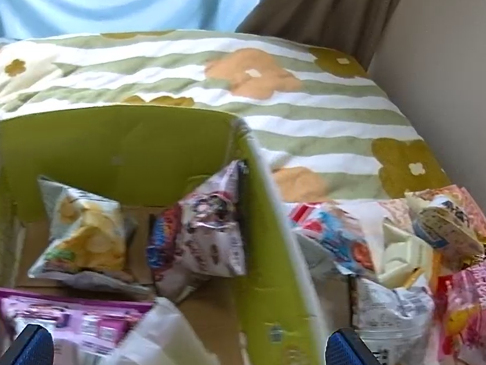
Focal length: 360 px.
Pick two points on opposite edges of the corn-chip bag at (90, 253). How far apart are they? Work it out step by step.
True size ≈ 8.3 cm
Opposite edges: (86, 289), (98, 195)
Size in pixels = √((98 - 86)² + (289 - 195)²) = 95 px
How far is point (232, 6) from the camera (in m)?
1.274
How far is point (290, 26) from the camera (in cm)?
121.9
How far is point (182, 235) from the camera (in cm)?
30.3
